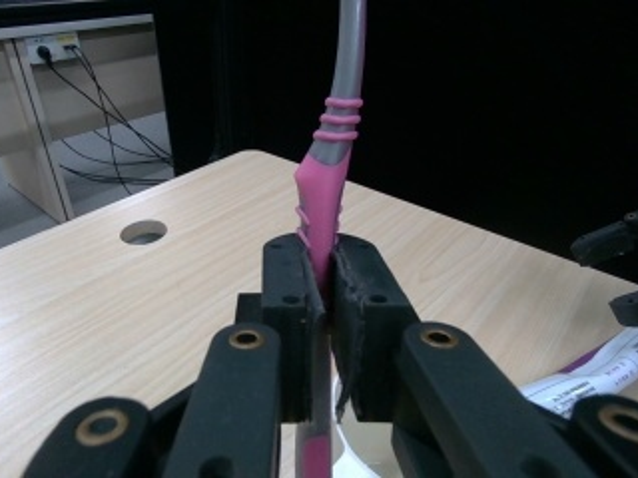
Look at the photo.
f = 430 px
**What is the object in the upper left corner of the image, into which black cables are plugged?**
A power outlet

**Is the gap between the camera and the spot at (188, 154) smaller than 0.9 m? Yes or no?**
No.

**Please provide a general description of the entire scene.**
A black robotic gripper holds a pink and grey toothbrush upright above a light wooden table. A white object with a curved rim is partly visible beneath the gripper, and a white and purple tube-like item lies at the right. In the background, there are a dark surface and, at the upper left, a desk with black cables hanging from a power outlet.

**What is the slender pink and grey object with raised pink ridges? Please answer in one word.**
Toothbrush

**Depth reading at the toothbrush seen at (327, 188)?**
0.093 m.

